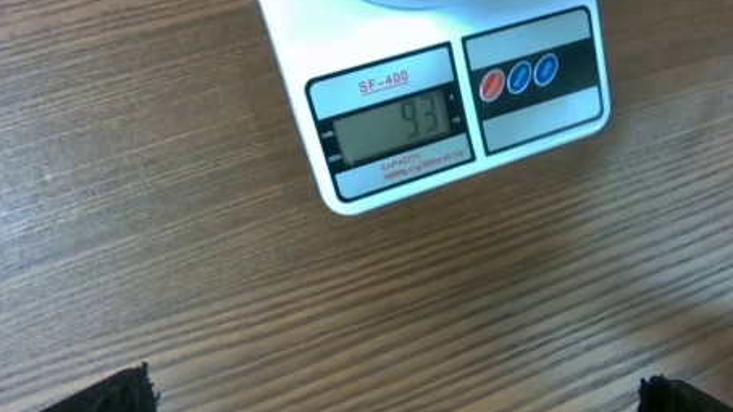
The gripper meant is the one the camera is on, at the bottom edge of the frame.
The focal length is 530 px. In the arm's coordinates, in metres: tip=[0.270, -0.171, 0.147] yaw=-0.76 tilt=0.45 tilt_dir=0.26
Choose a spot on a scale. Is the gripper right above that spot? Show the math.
Scale: at (448, 78)
Going straight down, the gripper lands at: (326, 260)
Offset right in the picture ≈ 0.052 m
Offset up in the picture ≈ 0.085 m
Picture right, in the arm's axes = (cos(yaw), sin(yaw)) = (cos(-0.76), sin(-0.76)) = (0.725, -0.689)
Picture up, in the arm's axes = (-sin(yaw), cos(yaw)) = (0.689, 0.725)
Move = offset right × picture right + offset up × picture up = 0.052 × (0.725, -0.689) + 0.085 × (0.689, 0.725) = (0.096, 0.026) m
Target = tip + move = (0.270, -0.171) + (0.096, 0.026) = (0.366, -0.145) m
Length of the move = √(0.096² + 0.026²) = 0.099 m
Lined up (within 0.02 m)? 0.099 ≥ 0.02, so no
